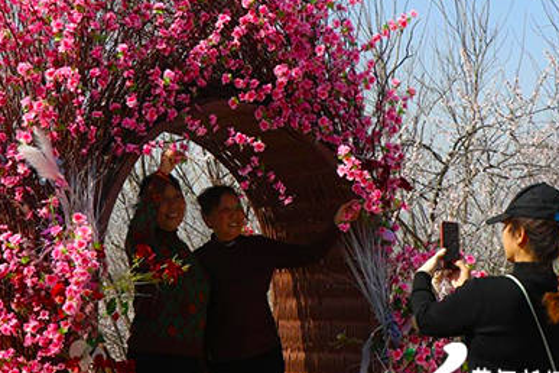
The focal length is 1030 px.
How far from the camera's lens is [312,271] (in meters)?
4.88

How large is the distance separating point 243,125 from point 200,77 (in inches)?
21.9

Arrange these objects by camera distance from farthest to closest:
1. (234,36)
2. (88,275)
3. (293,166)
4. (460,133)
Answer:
(460,133), (293,166), (234,36), (88,275)

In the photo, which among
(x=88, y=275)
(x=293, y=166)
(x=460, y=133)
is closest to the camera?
(x=88, y=275)

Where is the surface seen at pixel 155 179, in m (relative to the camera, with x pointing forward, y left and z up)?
(3.93, 0.48, 0.02)

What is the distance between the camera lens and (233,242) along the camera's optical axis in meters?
4.25

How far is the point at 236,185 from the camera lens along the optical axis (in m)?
7.19

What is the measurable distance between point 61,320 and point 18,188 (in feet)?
1.48

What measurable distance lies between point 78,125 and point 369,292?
1584 millimetres

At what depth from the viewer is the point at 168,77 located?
3.53 metres

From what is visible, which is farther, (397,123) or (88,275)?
(397,123)

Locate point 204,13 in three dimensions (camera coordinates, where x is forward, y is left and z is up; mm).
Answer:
(3811, 279, 642)

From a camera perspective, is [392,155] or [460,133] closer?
[392,155]

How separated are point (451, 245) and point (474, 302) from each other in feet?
2.18

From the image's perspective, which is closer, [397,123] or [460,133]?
[397,123]

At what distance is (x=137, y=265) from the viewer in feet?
10.6

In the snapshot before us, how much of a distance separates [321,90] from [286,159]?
2.20ft

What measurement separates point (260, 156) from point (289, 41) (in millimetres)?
856

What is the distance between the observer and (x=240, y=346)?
13.7 feet

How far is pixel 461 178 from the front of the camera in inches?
303

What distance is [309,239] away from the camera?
477cm

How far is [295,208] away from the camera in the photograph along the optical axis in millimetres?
4847

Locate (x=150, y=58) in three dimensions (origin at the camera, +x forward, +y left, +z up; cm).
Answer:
(363, 46, 45)
